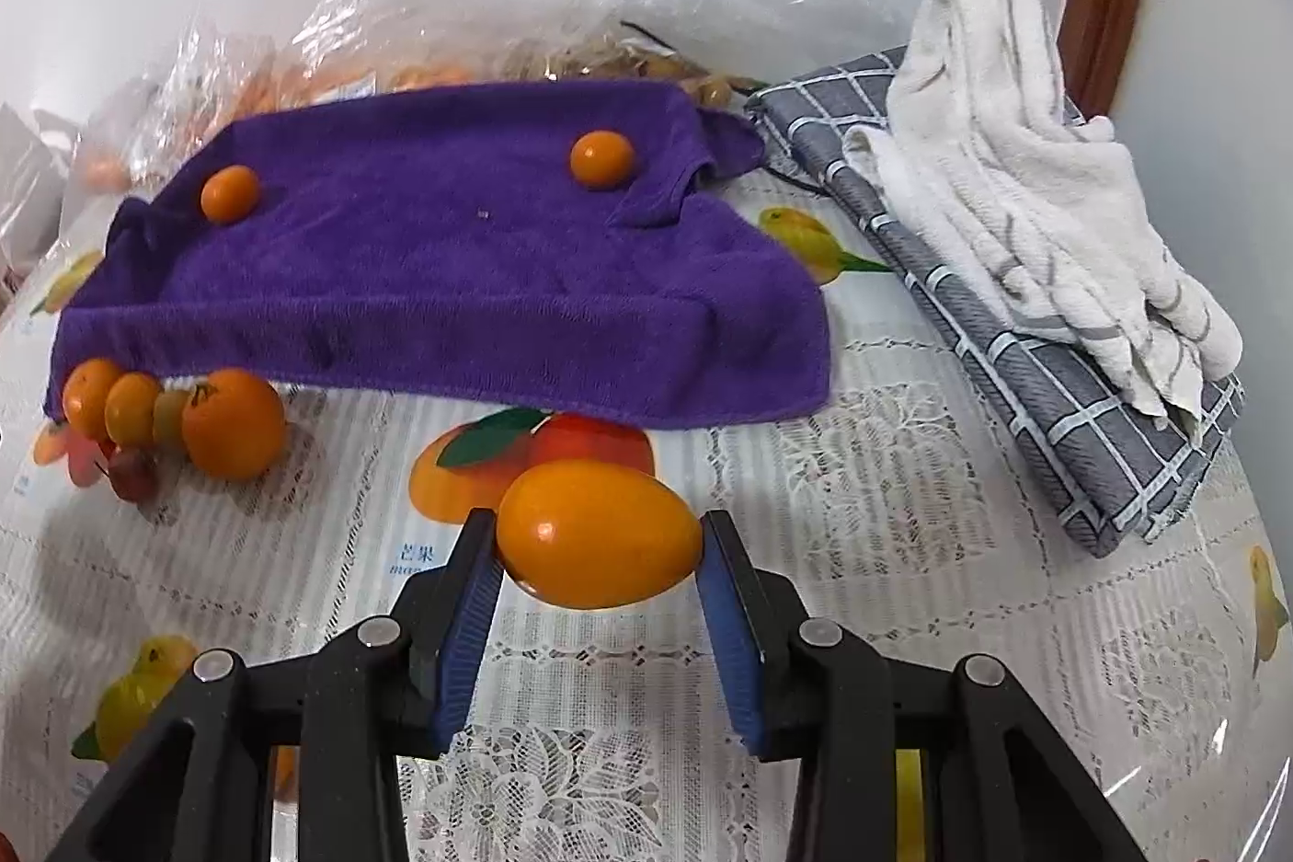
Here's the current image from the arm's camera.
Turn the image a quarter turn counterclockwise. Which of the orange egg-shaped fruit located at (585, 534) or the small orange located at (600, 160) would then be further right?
the orange egg-shaped fruit
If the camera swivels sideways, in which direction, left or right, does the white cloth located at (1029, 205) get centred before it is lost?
right
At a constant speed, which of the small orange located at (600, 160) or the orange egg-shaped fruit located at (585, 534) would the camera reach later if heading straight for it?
the small orange
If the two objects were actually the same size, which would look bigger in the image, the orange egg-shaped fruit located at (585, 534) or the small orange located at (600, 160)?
the orange egg-shaped fruit
